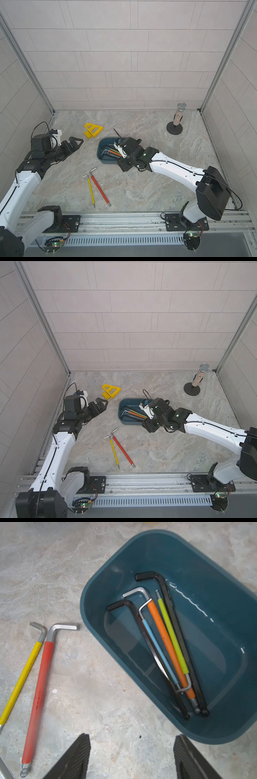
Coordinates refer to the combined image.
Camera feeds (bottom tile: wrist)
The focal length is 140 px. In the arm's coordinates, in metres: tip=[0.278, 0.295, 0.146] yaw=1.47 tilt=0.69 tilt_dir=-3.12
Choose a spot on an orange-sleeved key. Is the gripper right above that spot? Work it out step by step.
Orange-sleeved key: at (170, 648)
Going straight down, the gripper lands at: (141, 712)
Gap right in the picture ≈ 0.046 m
Gap up in the picture ≈ 0.089 m
Picture right, in the arm's axes = (cos(yaw), sin(yaw)) = (cos(1.47), sin(1.47)) = (0.101, 0.995)
Picture up, in the arm's axes = (-sin(yaw), cos(yaw)) = (-0.995, 0.101)
Move = gap right * picture right + gap up * picture up = 0.046 * (0.101, 0.995) + 0.089 * (-0.995, 0.101) = (-0.084, 0.055) m
New position = tip + move = (0.278, 0.295) + (-0.084, 0.055) = (0.194, 0.350) m
Length of the move = sqrt((-0.084)^2 + 0.055^2) = 0.100 m
Lined up (within 0.02 m)? 0.100 >= 0.02, so no
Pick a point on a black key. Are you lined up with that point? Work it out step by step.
Black key: at (145, 576)
Going straight down, the gripper lands at: (141, 712)
Gap right in the picture ≈ 0.009 m
Gap up in the picture ≈ 0.207 m
Picture right, in the arm's axes = (cos(yaw), sin(yaw)) = (cos(1.47), sin(1.47)) = (0.101, 0.995)
Picture up, in the arm's axes = (-sin(yaw), cos(yaw)) = (-0.995, 0.101)
Move = gap right * picture right + gap up * picture up = 0.009 * (0.101, 0.995) + 0.207 * (-0.995, 0.101) = (-0.205, 0.030) m
New position = tip + move = (0.278, 0.295) + (-0.205, 0.030) = (0.073, 0.325) m
Length of the move = sqrt((-0.205)^2 + 0.030^2) = 0.207 m
Lined up (within 0.02 m)? 0.207 >= 0.02, so no
